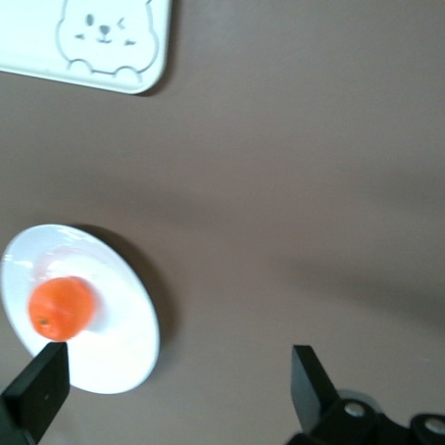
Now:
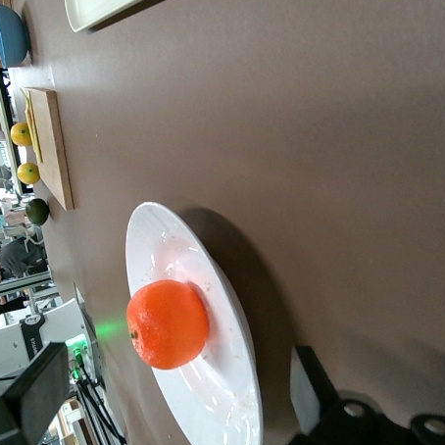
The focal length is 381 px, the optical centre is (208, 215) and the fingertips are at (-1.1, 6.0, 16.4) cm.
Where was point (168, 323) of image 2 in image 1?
[71, 307]
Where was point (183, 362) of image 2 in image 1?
[80, 331]
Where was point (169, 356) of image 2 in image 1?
[73, 329]
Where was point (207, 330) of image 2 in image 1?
[94, 306]
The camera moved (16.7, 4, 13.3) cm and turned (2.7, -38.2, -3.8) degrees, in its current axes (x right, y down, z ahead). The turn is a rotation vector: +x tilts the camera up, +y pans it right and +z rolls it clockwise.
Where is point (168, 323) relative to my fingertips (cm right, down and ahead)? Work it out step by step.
Match in image 1: (71, 307)
Lens distortion: small
With the camera's turn undone = (71, 307) rotated by (-2.7, 38.2, 3.8) degrees = (328, 325)
Disparity in x = 328 - 168 = 160 px
Pixels from centre = 328 - 208 = 120 px
Depth = (focal length × move right - pixels from centre × move ahead) / disparity = (381 × 16.7 - 120 × 13.3) / 160 = (6362.7 - 1596) / 160 = 4766.7 / 160 = 29.8 cm
Right of the camera = (x - centre x) × depth / focal length = (168 - 208) × 29.8 / 381 = -3.1 cm
Down from the camera = (y - centre y) × depth / focal length = (323 - 215) × 29.8 / 381 = 8.4 cm
From the fingertips = (right, down, depth) - fingertips = (-3.1, 8.4, 29.8) - (-1.1, 6.0, 16.4) = (-2.0, 2.4, 13.4) cm
Is that point where the fingertips would close? no
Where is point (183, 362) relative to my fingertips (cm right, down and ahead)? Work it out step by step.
Match in image 1: (80, 331)
Lens distortion: small
With the camera's turn undone = (80, 331) rotated by (-2.7, 38.2, 3.8) degrees = (335, 351)
Disparity in x = 335 - 183 = 152 px
Pixels from centre = 335 - 208 = 127 px
Depth = (focal length × move right - pixels from centre × move ahead) / disparity = (381 × 16.7 - 127 × 13.3) / 152 = (6362.7 - 1689.1) / 152 = 4673.6 / 152 = 30.7 cm
Right of the camera = (x - centre x) × depth / focal length = (183 - 208) × 30.7 / 381 = -2.0 cm
Down from the camera = (y - centre y) × depth / focal length = (362 - 215) × 30.7 / 381 = 11.8 cm
From the fingertips = (right, down, depth) - fingertips = (-2.0, 11.8, 30.7) - (-1.1, 6.0, 16.4) = (-0.9, 5.8, 14.3) cm
Is that point where the fingertips would close? no
